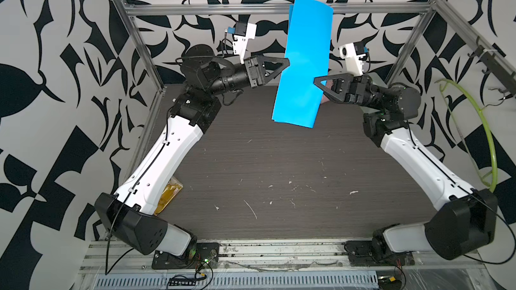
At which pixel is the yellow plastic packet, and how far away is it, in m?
(172, 189), 0.878 m
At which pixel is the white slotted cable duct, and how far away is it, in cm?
(104, 283), 70.7 cm
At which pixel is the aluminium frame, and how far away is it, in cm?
(105, 256), 37.6 cm
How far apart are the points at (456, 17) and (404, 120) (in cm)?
57.7
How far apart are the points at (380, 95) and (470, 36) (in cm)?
46.0
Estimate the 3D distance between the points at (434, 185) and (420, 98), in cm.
17.4
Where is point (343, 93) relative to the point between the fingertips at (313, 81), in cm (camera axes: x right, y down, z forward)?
6.5, 2.7, -0.8
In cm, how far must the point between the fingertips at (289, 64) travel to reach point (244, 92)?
12.4
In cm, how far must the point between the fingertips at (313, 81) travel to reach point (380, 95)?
16.0
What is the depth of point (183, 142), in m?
0.460
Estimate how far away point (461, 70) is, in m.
0.819
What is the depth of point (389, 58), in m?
1.135
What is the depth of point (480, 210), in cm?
44.2
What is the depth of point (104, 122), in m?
0.859
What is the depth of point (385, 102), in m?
0.531
